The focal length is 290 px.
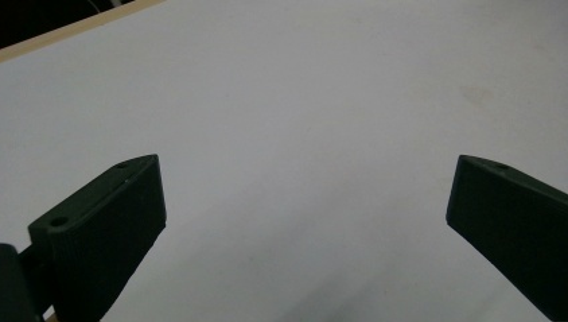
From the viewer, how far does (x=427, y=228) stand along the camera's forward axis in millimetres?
195

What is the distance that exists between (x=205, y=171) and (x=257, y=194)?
0.160 ft

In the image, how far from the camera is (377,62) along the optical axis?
0.990 ft

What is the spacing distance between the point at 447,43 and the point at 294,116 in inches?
7.68

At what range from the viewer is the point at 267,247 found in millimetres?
194

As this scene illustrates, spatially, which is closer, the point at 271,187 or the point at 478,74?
the point at 271,187

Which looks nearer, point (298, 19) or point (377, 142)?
point (377, 142)

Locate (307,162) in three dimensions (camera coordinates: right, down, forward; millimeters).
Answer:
(19, 1, 232)

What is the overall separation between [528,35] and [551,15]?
5.5 cm

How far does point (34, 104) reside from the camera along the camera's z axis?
295 millimetres

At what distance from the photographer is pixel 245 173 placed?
0.753 ft

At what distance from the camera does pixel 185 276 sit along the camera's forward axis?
7.28 inches

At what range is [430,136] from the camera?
0.24 metres

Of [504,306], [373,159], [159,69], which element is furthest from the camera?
[159,69]

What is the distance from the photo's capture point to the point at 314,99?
0.901 feet

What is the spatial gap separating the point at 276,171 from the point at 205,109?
0.328ft

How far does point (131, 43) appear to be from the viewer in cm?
35.3

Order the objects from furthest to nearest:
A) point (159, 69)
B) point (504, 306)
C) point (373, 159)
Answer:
point (159, 69) > point (373, 159) > point (504, 306)

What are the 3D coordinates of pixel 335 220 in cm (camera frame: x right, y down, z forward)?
(3.6, 4.1, 20.2)

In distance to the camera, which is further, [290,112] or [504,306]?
[290,112]

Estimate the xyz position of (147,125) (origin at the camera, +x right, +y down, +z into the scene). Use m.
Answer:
(-0.126, -0.032, 0.267)

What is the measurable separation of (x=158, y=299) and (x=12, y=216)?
14.0 centimetres

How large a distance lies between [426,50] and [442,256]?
224mm
